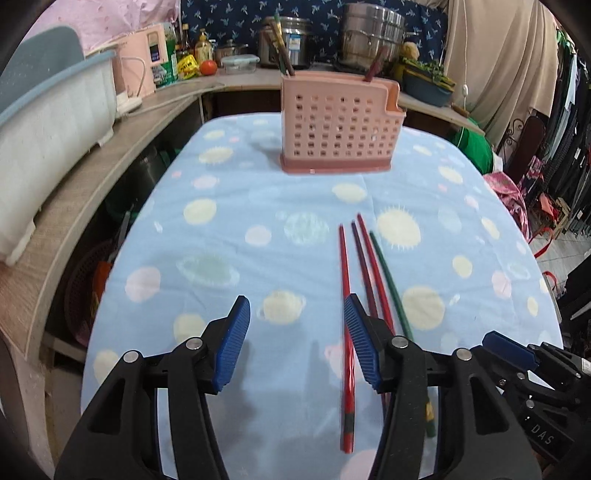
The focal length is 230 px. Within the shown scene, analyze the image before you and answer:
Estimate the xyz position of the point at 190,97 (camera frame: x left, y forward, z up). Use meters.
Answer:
(0.255, 0.426, 0.343)

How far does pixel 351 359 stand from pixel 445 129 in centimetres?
102.9

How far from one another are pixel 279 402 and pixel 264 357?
4.2 cm

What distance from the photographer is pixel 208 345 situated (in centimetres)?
7.7

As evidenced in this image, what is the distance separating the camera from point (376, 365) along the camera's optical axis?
6.8 centimetres

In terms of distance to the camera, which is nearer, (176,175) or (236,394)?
(236,394)

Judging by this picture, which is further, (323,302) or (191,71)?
(191,71)

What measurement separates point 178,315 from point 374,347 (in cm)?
18.6

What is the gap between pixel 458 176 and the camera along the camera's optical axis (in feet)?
1.231

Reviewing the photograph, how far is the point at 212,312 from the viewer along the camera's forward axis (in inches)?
7.70

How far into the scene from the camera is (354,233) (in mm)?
262

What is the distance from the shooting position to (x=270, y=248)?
0.246m

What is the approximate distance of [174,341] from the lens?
0.174 metres

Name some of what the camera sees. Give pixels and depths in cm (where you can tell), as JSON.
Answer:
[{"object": "wooden counter", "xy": [92, 173]}, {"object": "white-and-blue dish rack", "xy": [48, 122]}, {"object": "pink perforated utensil holder", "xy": [338, 127], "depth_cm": 28.4}]

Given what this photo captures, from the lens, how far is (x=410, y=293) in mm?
216

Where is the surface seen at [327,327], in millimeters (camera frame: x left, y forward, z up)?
(-28, 194, -80)

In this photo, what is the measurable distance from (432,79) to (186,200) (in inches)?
35.61

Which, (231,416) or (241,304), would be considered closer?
(241,304)
